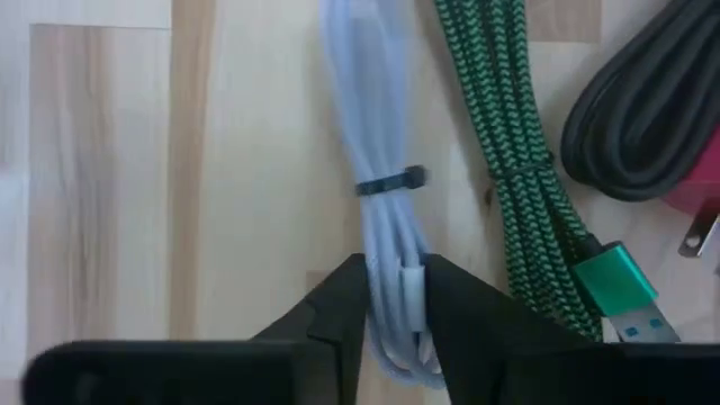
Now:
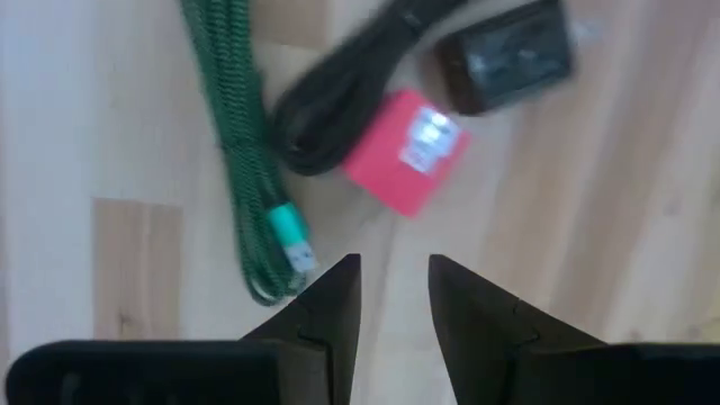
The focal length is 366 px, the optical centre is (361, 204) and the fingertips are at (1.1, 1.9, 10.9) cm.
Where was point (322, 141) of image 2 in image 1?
[665, 146]
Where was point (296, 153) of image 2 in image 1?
[626, 168]
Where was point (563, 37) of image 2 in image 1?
out of view
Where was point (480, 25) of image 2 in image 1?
out of view
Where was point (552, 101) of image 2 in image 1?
out of view
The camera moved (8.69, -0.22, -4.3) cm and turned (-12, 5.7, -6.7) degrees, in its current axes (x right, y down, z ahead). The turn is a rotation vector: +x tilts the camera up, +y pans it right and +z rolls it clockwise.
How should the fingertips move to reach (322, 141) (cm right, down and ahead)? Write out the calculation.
Same point in image 1: (665, 146)
Lens distortion: small
With the camera's turn undone = (665, 146) rotated by (12, -5.7, 6.7) degrees = (628, 105)
Parallax in x = 628 - 322 = 306 px
Pixels from centre = 628 - 361 = 267 px
Depth = (focal length * move right - pixels from centre * move ahead) / parallax = (366 * 8.69 - 267 * (-4.3)) / 306 = (3180.54 - (-1148.1)) / 306 = 4328.64 / 306 = 14.1 cm
Right of the camera = (x - centre x) * depth / focal length = (322 - 361) * 14.1 / 366 = -1.5 cm
Down from the camera = (y - centre y) * depth / focal length = (141 - 204) * 14.1 / 366 = -2.4 cm
From the fingertips = (right, down, depth) - fingertips = (-1.5, -2.4, 14.1) - (1.1, 1.9, 10.9) = (-2.6, -4.3, 3.2) cm
Between the fingers? no
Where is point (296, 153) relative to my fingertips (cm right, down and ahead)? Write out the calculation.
Same point in image 1: (626, 168)
Lens distortion: small
With the camera's turn undone = (626, 168) rotated by (12, -5.7, 6.7) degrees = (588, 122)
Parallax in x = 588 - 296 = 292 px
Pixels from centre = 588 - 361 = 227 px
Depth = (focal length * move right - pixels from centre * move ahead) / parallax = (366 * 8.69 - 227 * (-4.3)) / 292 = (3180.54 - (-976.1)) / 292 = 4156.64 / 292 = 14.2 cm
Right of the camera = (x - centre x) * depth / focal length = (296 - 361) * 14.2 / 366 = -2.5 cm
Down from the camera = (y - centre y) * depth / focal length = (153 - 204) * 14.2 / 366 = -2.0 cm
From the fingertips = (right, down, depth) - fingertips = (-2.5, -2.0, 14.2) - (1.1, 1.9, 10.9) = (-3.6, -3.9, 3.3) cm
Between the fingers? no
